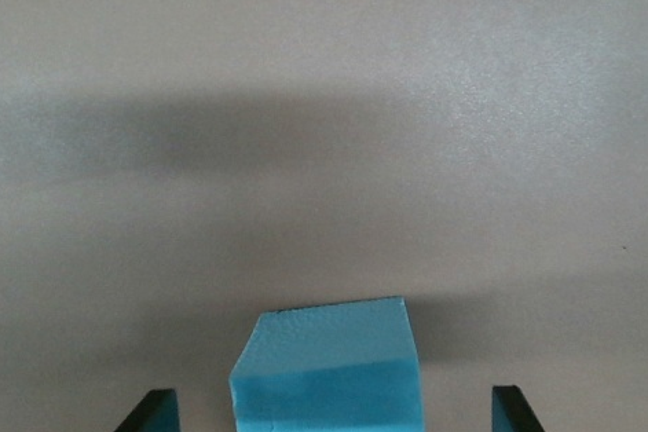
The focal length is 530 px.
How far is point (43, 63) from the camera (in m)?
0.204
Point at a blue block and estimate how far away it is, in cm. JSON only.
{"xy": [328, 376], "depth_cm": 16.2}
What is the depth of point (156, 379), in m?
0.224
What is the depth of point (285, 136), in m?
0.210
